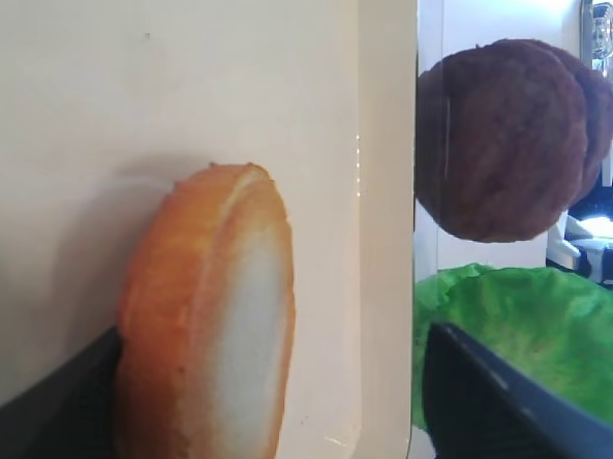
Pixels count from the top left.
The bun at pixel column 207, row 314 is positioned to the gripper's left.
